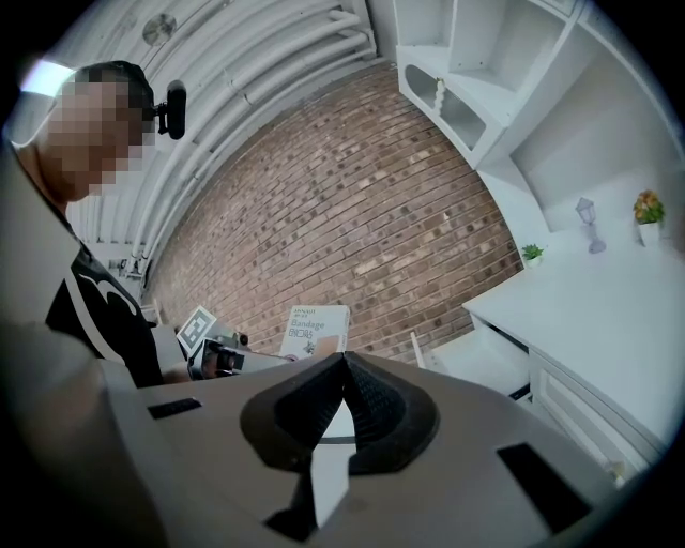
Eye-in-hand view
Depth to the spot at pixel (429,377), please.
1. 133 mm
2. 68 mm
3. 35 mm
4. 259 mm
2. 68 mm
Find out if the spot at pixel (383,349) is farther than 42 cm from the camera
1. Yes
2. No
1. Yes
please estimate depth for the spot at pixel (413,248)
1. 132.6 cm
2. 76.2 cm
2. 76.2 cm
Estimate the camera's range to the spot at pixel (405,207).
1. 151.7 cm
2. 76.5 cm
2. 76.5 cm
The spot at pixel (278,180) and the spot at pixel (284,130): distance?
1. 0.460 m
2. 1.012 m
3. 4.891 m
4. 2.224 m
1. 0.460 m
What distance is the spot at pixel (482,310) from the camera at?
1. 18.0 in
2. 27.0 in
1. 18.0 in
